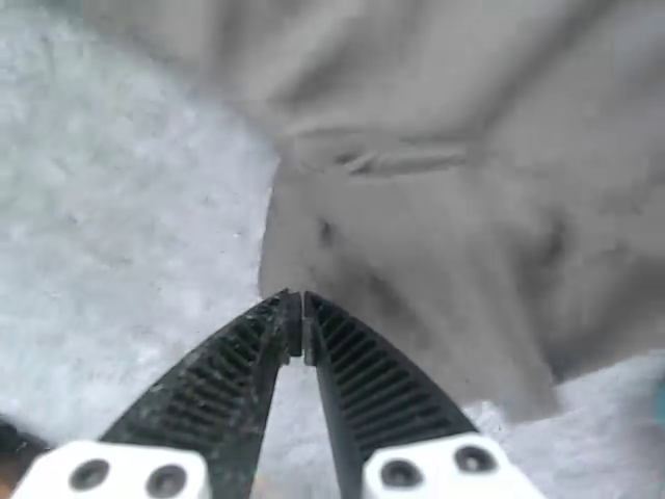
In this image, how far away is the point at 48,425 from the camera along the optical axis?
0.654 feet

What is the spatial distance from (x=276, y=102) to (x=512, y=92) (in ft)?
0.202

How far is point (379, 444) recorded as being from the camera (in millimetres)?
84

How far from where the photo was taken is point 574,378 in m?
0.165

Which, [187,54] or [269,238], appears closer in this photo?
[187,54]

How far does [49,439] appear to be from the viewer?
203mm

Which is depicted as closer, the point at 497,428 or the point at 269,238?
the point at 269,238

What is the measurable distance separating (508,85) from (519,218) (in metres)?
0.037

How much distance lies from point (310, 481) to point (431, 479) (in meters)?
0.153

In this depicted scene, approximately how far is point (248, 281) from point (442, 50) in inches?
3.56

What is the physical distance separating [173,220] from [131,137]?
0.027 m

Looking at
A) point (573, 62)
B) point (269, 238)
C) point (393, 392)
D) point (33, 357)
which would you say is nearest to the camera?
point (393, 392)

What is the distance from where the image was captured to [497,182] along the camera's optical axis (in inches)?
5.19

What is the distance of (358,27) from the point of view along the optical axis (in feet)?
0.380

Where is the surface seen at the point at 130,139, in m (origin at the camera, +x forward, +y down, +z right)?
(0.134, -0.030, -0.056)

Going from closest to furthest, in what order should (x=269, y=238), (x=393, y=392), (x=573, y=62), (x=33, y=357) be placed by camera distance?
(x=393, y=392), (x=573, y=62), (x=269, y=238), (x=33, y=357)

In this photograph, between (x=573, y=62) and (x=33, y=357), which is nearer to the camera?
(x=573, y=62)

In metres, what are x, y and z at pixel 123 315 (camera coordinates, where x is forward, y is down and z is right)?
(0.167, 0.025, -0.072)

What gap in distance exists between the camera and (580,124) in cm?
12.6

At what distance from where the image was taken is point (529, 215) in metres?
0.135

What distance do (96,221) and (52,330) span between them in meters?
0.052

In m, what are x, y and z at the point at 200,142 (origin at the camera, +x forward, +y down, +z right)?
(0.134, -0.029, -0.036)

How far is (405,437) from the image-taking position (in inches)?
3.32
